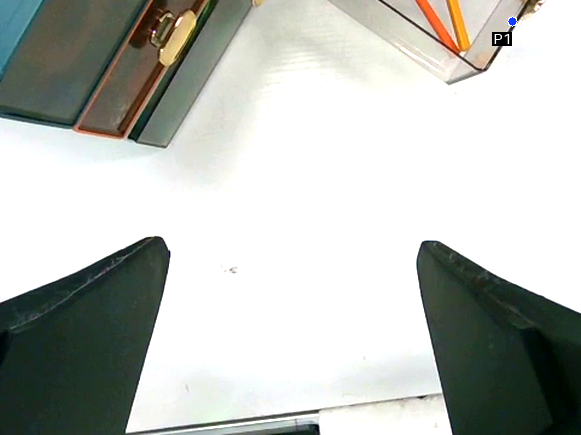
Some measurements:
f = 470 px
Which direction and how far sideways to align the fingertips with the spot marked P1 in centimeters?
13.6 right

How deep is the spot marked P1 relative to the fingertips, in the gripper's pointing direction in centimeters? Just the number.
19.9

